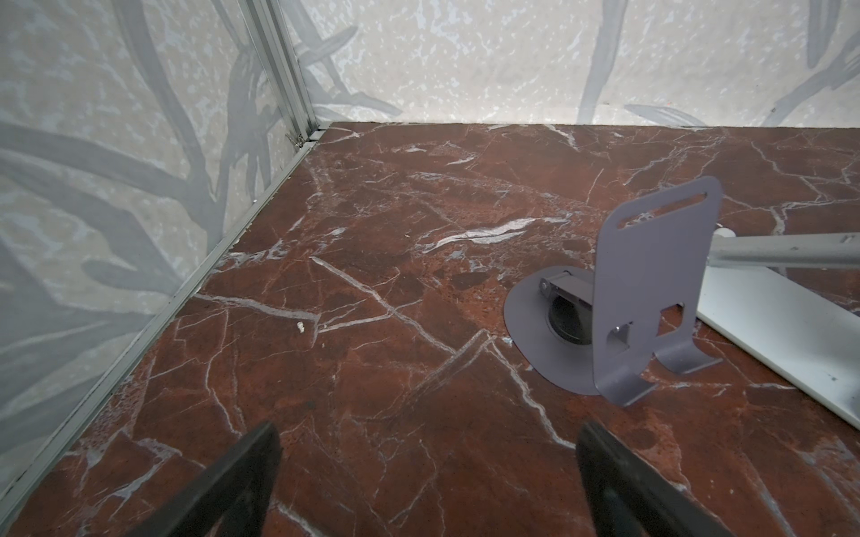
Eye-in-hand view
forward gripper travel left to the marble @ (x=338, y=332): 0.10m
the grey stand @ (x=652, y=254) fingertip range: 0.11m
the marble @ (x=338, y=332) left-right offset from the jaws: 0.06m left
